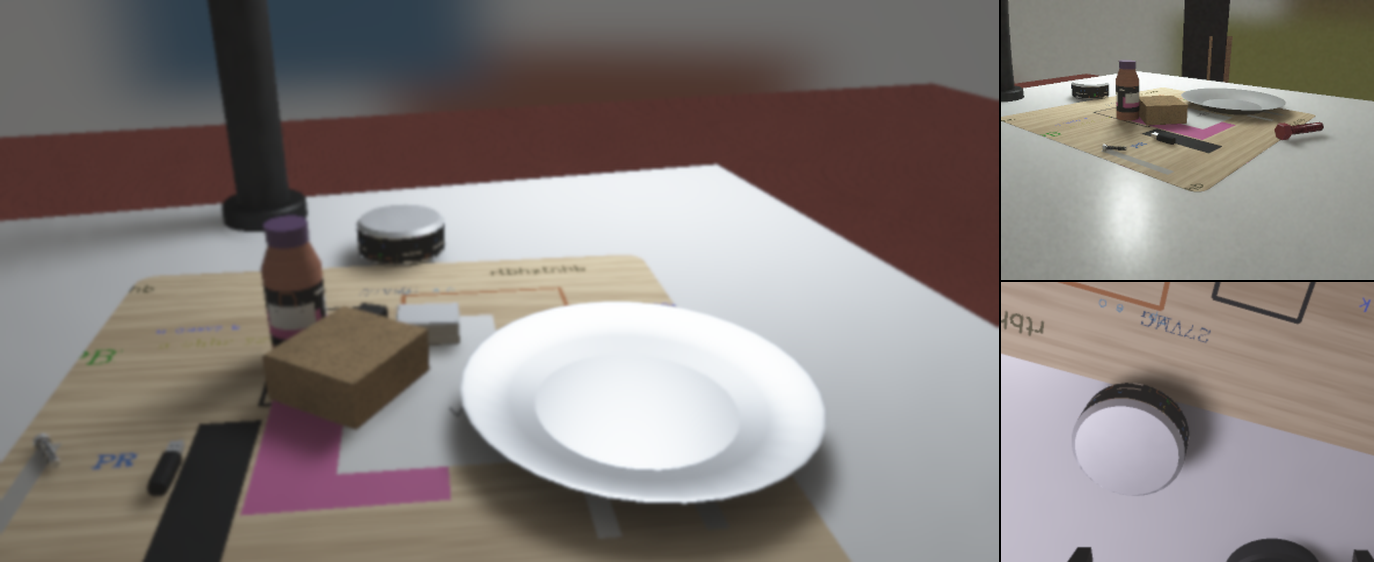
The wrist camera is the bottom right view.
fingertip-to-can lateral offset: 7 centimetres left
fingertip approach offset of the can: 22 centimetres
